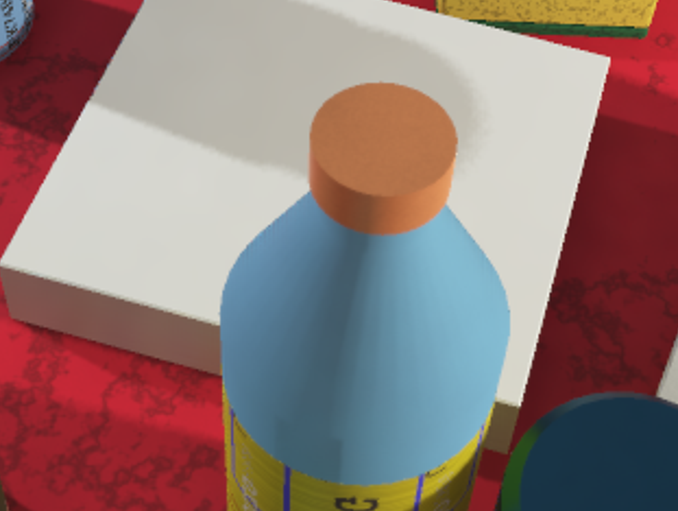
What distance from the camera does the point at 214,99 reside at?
54.3 cm

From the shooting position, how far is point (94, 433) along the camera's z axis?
1.644 feet

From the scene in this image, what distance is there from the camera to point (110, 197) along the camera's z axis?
516mm

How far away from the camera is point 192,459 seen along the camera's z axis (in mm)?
497

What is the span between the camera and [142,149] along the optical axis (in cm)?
52.9

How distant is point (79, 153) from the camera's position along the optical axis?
526 millimetres

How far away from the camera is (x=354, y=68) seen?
1.821 feet
